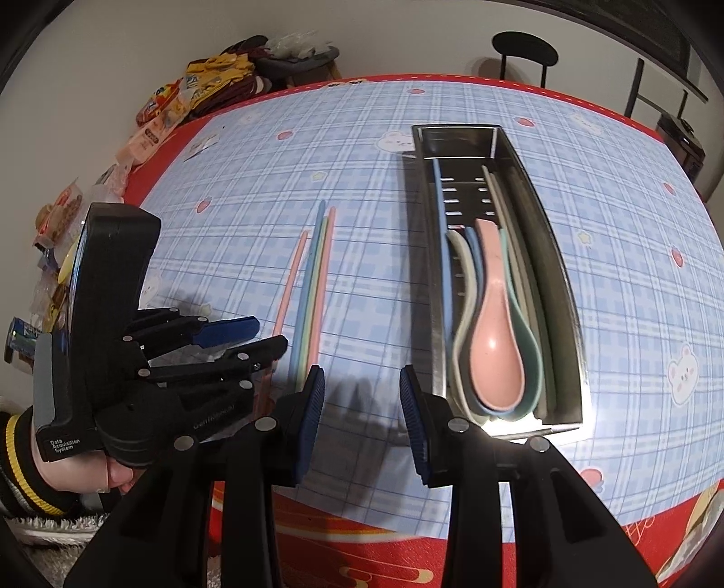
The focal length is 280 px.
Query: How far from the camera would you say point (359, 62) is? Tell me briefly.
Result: 880 millimeters, roughly.
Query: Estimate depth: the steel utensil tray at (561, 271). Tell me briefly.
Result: 148 millimeters.
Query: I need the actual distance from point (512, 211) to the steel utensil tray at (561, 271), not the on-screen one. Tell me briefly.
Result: Looks like 94 millimeters.
